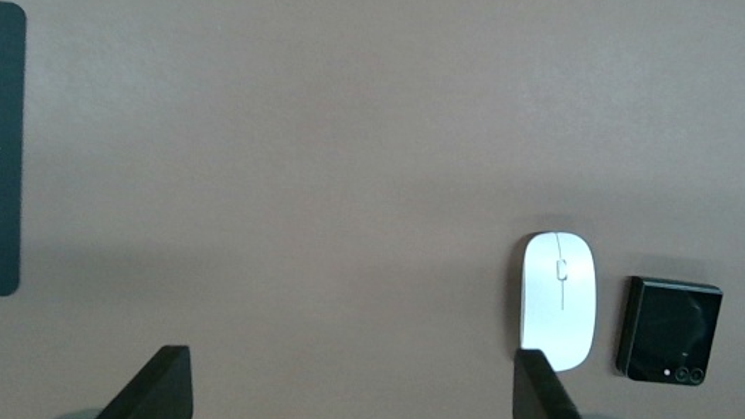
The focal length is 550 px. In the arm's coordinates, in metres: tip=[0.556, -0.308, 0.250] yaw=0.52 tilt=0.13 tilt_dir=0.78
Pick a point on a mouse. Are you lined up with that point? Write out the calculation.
Mouse: at (558, 300)
Going straight down, the gripper lands at: (331, 236)
Error right in the image: about 0.169 m
Error up in the image: about -0.052 m
Image right, in the arm's axes = (cos(yaw), sin(yaw)) = (cos(0.52), sin(0.52)) = (0.868, 0.497)
Image up, in the arm's axes = (-sin(yaw), cos(yaw)) = (-0.497, 0.868)
Move = error right * image right + error up * image up = 0.169 * (0.868, 0.497) + (-0.052) * (-0.497, 0.868) = (0.173, 0.039) m
Goal = tip + move = (0.556, -0.308) + (0.173, 0.039) = (0.729, -0.269) m
Distance to move = sqrt(0.173^2 + 0.039^2) = 0.177 m
Lined up (within 0.02 m)? 0.177 >= 0.02, so no
